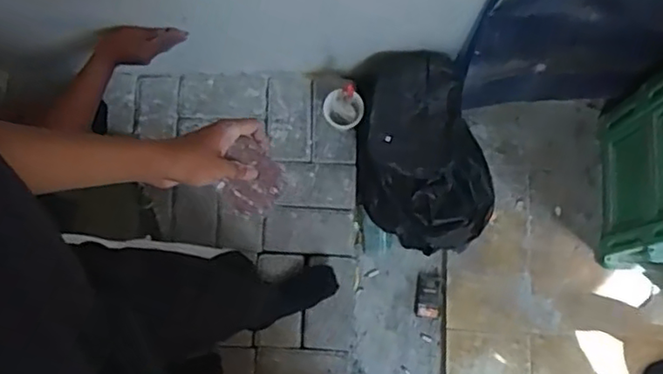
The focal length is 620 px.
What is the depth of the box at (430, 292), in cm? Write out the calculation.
Edge pixels: (431, 272), (427, 317)
Real size: about 10.8 cm
Apparent size = sqrt((431 - 427)^2 + (317 - 272)^2) = 45 px
Distance from the camera = focal length * real size / apparent size = 620 * 10.8 / 45 = 148.8 cm
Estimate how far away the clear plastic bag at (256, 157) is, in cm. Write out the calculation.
Edge pixels: (248, 136), (248, 216)
Real size: about 9.3 cm
Apparent size = 216 - 136 = 80 px
Distance from the camera = focal length * real size / apparent size = 620 * 9.3 / 80 = 72.1 cm
